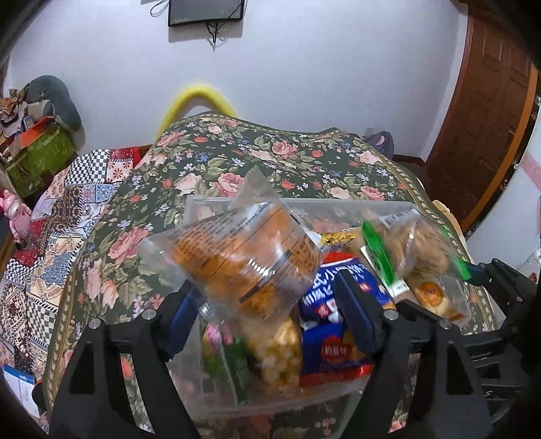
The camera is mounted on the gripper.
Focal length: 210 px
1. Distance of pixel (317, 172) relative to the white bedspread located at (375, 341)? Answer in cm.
I can't spot any white bedspread.
